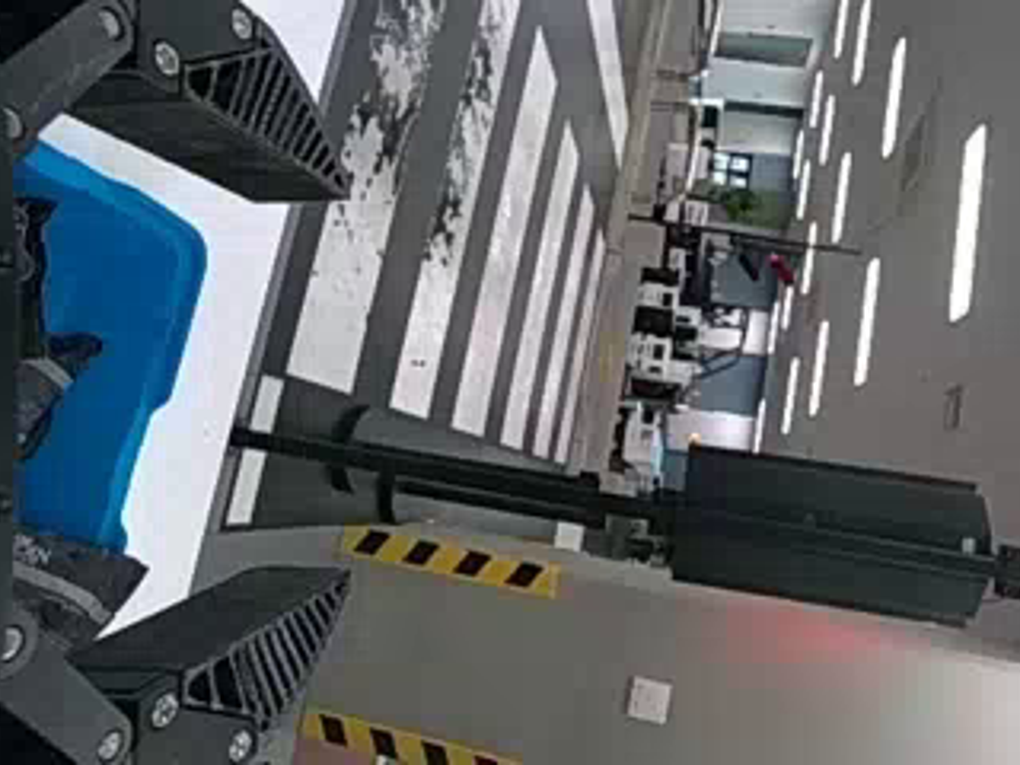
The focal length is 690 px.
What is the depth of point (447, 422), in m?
3.383
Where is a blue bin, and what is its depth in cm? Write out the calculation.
Pixel: (122, 247)
Edges: (111, 179), (114, 549)
Apparent span = √((114 - 111)² + (549 - 179)²) = 370 px
True span ≈ 23.0 cm
Distance = focal length × true span / apparent span = 690 × 23.0 / 370 = 42.9 cm
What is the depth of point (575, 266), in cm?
578.2
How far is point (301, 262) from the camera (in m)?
1.989
